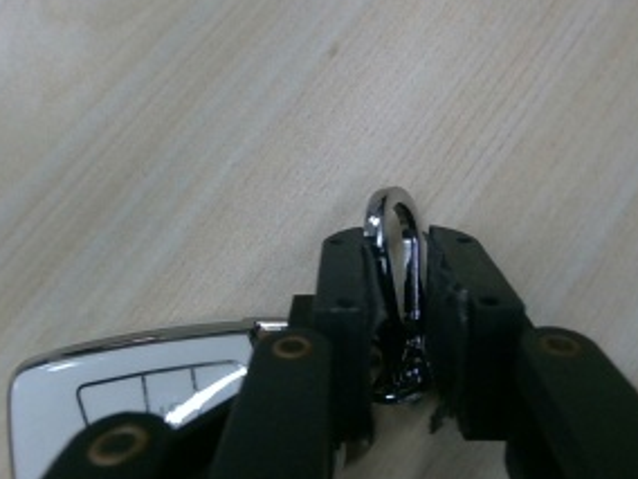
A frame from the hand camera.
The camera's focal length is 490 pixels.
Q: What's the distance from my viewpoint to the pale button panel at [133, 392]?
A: 8.8 cm
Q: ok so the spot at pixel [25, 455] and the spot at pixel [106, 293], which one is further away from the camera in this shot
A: the spot at pixel [106, 293]
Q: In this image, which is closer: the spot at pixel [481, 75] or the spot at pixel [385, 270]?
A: the spot at pixel [385, 270]
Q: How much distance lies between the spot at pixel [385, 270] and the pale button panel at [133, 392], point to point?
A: 4.9 cm
